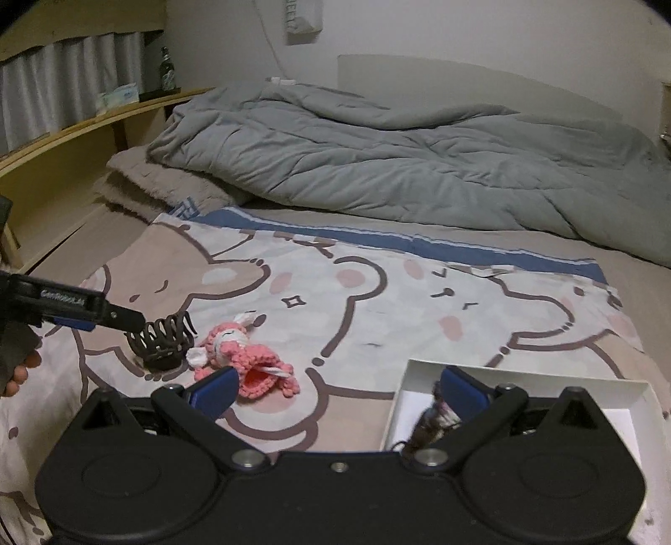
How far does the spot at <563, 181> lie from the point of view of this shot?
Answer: Looks like 58.7 cm.
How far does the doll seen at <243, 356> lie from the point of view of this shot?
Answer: Looks like 29.1 cm.
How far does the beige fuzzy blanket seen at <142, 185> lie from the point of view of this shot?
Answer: Looks like 65.0 cm.
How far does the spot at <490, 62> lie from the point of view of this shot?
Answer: Looks like 80.6 cm.
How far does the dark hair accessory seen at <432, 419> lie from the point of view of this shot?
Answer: Looks like 22.6 cm.
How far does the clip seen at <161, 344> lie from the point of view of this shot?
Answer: Looks like 32.4 cm.
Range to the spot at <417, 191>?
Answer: Somewhere near 65.6 cm.
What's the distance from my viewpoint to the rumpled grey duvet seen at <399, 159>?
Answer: Somewhere near 70.3 cm.
